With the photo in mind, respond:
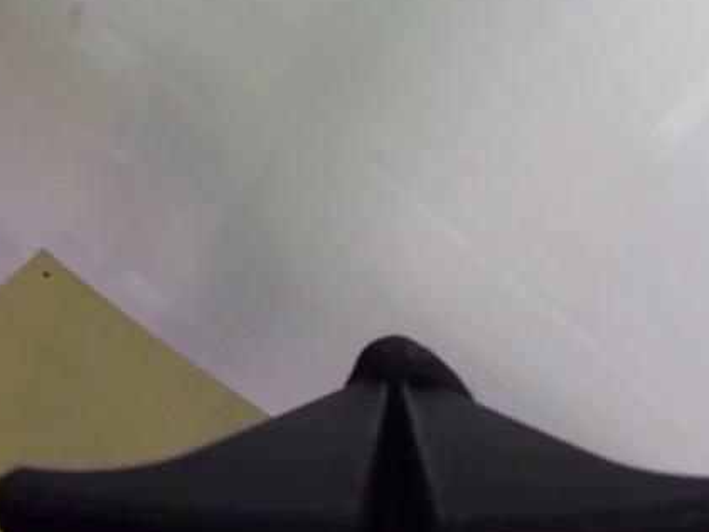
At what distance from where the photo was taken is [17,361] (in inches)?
17.46

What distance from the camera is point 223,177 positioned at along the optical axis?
0.612 m

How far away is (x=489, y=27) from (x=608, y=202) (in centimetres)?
21.4

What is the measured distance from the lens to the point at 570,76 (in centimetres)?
49.4

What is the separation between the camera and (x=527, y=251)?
1.936 ft

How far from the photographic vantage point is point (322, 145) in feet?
1.885

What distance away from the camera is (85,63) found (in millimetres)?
574

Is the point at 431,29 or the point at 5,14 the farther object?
the point at 5,14

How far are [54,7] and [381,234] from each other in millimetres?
455

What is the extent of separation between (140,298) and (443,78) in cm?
46.6

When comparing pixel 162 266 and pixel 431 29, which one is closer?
pixel 431 29

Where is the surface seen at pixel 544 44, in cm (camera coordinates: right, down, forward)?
(17.3, -20.3, 48.5)

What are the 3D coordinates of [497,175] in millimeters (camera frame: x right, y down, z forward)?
(141, -89, 557)

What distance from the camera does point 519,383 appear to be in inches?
26.57

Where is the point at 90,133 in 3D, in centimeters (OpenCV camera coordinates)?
(-31.0, -15.0, 61.5)

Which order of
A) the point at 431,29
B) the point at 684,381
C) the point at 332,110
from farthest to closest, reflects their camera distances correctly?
the point at 684,381, the point at 332,110, the point at 431,29

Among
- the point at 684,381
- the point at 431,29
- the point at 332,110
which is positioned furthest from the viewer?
the point at 684,381

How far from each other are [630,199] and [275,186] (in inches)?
14.56

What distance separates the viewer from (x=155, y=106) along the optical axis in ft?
1.920

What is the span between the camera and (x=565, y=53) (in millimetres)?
484

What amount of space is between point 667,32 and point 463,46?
0.197m

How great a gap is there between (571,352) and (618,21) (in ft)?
1.231
